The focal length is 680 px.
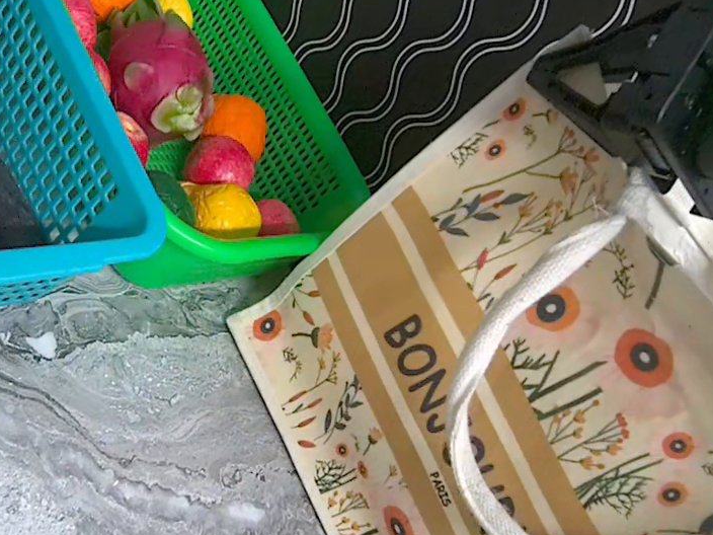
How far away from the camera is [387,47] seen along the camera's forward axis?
0.658 metres

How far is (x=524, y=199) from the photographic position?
1.480 feet

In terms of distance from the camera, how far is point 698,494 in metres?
0.388

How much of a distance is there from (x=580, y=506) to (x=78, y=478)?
291 mm

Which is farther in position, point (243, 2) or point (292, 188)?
point (243, 2)

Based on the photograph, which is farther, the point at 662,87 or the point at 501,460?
the point at 501,460

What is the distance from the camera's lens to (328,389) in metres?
0.516

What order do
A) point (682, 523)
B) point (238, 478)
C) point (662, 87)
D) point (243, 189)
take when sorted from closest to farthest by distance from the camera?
point (662, 87) → point (682, 523) → point (238, 478) → point (243, 189)

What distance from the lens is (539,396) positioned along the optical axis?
42.7cm

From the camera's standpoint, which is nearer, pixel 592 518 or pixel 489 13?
pixel 592 518

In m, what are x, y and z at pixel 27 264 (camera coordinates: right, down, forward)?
(-0.160, -0.003, 0.307)

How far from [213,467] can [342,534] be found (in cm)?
11.6

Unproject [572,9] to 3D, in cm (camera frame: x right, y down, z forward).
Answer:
(14.8, -17.3, 58.0)

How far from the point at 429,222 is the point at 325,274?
0.086m

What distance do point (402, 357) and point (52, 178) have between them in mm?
262

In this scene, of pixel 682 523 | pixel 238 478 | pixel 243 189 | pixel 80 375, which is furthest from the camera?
pixel 243 189

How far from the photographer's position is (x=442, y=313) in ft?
1.535

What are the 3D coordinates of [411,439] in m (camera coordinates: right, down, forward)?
(0.033, 0.109, 0.472)

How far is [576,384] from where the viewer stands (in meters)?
0.417

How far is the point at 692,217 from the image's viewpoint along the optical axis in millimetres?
415

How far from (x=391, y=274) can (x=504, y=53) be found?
21.6 centimetres

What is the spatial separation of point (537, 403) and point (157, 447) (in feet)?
0.778

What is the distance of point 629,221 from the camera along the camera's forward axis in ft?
1.295
